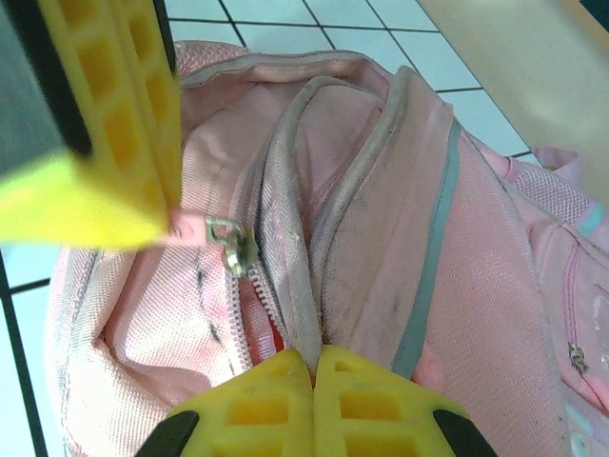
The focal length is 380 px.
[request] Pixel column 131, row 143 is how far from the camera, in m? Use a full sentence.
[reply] The z-distance from the camera to pixel column 131, row 143 is 0.072 meters.
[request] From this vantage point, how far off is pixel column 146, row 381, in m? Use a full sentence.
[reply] Looking through the camera, pixel column 146, row 381 is about 0.103 meters away.
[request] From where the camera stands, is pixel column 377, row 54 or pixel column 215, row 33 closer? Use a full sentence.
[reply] Of pixel column 377, row 54 and pixel column 215, row 33, nearest the camera position is pixel column 215, row 33.
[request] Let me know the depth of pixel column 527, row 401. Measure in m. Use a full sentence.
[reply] In camera coordinates, pixel column 527, row 401 has a depth of 0.145 meters.
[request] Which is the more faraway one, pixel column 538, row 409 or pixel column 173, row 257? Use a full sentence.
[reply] Of pixel column 538, row 409 and pixel column 173, row 257, the more remote from the camera is pixel column 538, row 409.
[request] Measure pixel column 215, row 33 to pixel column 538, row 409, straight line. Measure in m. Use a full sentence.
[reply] The real-world distance between pixel column 215, row 33 and pixel column 538, row 409 is approximately 0.343 meters.
